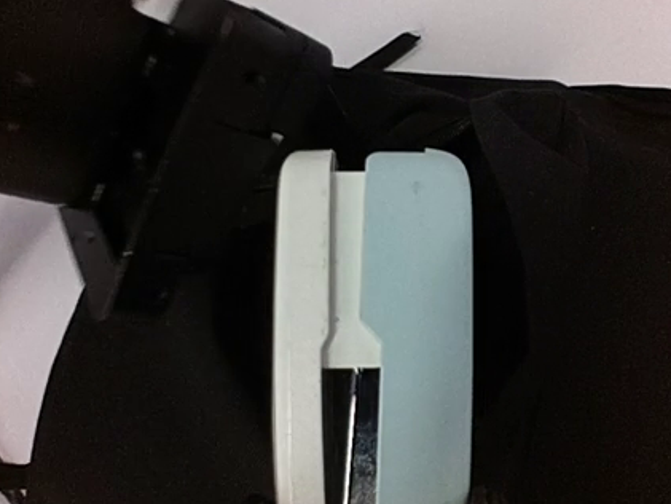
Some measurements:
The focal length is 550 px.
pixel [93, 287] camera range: 11 centimetres.
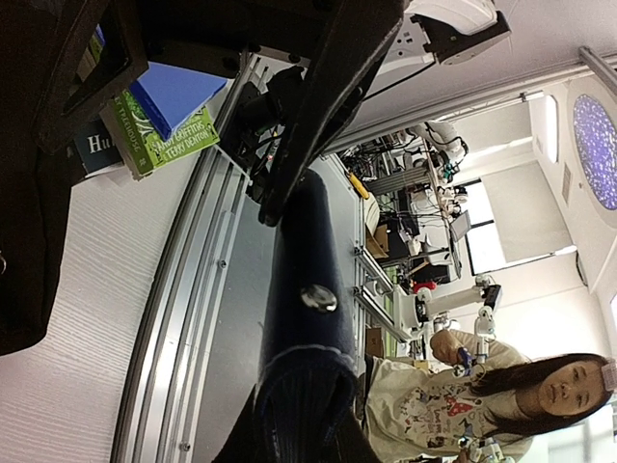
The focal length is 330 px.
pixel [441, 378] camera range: 91 centimetres.
